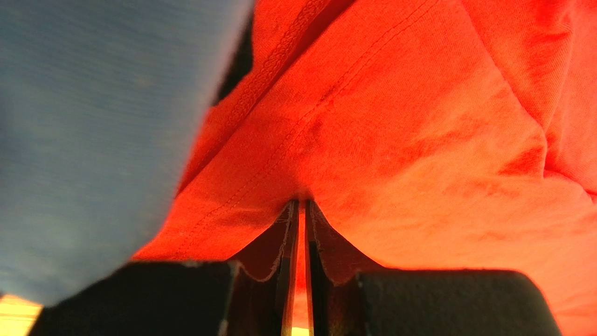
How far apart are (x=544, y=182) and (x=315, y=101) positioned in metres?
0.181

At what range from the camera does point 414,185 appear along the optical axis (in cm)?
17.1

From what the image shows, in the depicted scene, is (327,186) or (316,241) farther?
(327,186)

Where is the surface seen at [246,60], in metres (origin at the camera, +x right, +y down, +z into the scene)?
(-0.021, -0.041, 0.111)

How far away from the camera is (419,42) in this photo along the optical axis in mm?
126

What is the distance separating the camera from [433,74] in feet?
0.444

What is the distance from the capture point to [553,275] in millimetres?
316

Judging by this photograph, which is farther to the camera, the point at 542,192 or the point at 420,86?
the point at 542,192

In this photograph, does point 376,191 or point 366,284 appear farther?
point 376,191

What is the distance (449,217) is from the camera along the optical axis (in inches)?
7.85

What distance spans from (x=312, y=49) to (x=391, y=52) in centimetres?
3.5

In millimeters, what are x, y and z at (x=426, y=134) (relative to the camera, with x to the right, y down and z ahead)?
(62, -18, 151)

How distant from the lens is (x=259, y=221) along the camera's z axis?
154 millimetres

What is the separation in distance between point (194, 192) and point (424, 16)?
0.400 feet

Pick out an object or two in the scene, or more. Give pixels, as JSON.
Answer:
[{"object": "red hem", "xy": [300, 210]}]

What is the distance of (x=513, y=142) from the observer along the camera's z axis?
6.78 inches

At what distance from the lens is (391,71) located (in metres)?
0.130

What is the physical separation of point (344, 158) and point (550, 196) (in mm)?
176
